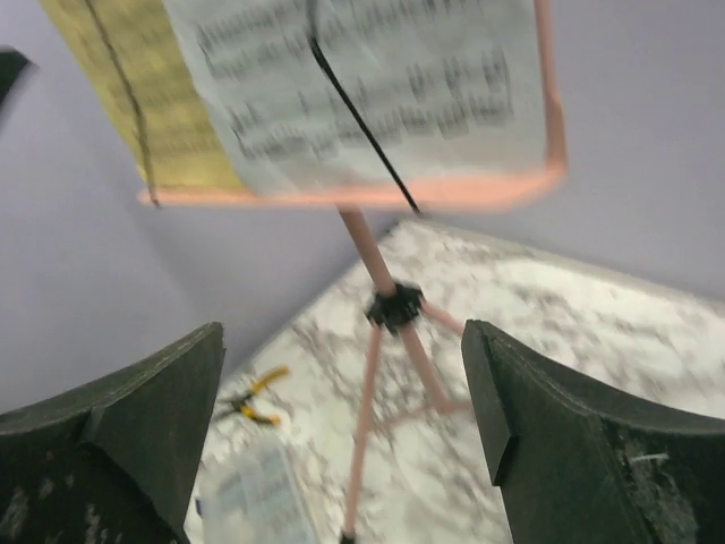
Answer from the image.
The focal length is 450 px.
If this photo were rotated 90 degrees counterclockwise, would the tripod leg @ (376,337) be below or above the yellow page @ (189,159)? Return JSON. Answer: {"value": "above"}
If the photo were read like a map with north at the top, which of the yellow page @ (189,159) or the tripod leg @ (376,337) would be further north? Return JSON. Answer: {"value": "the yellow page"}
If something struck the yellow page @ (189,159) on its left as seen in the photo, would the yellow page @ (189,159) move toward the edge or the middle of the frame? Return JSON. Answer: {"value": "the middle"}
